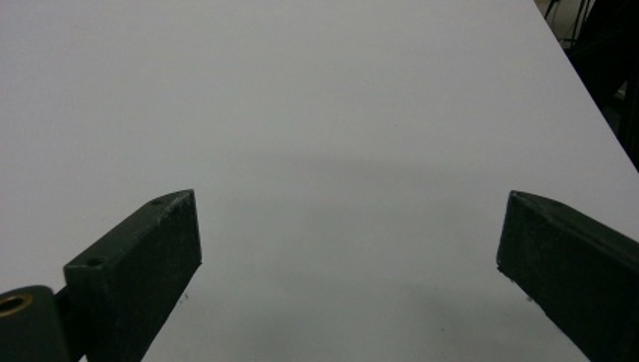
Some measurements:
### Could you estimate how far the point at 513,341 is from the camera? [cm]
about 10.1 centimetres

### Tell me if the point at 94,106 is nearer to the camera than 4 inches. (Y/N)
N

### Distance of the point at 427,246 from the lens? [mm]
about 124 millimetres

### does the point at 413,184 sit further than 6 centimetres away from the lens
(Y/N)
Y

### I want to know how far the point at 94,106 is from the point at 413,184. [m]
about 0.180 metres

